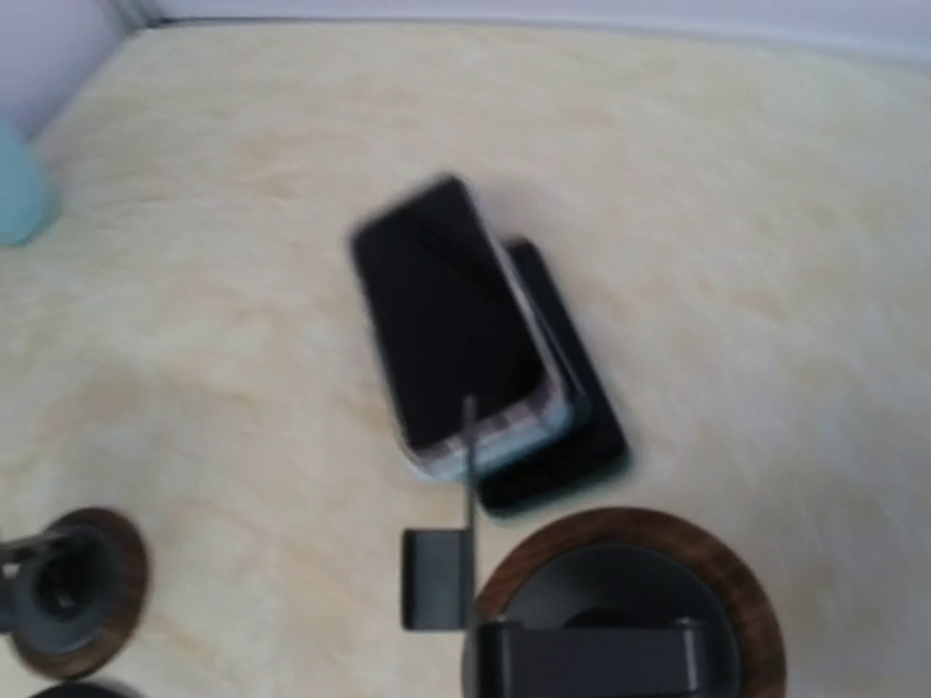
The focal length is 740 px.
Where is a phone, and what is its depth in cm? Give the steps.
Position in the image: (457, 330)
Edges: (383, 363), (525, 297)
Size in pixels = sqrt((525 - 383)^2 + (363 - 297)^2) = 157 px
Real size: about 7.2 cm
Distance = focal length * real size / size in pixels = 740 * 7.2 / 157 = 33.9 cm
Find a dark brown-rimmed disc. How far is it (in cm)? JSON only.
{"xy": [73, 665], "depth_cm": 32.4}
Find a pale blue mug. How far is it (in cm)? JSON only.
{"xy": [26, 197], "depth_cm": 51.9}
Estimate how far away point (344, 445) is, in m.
0.36
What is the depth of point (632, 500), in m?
0.31
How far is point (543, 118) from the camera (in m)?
0.46
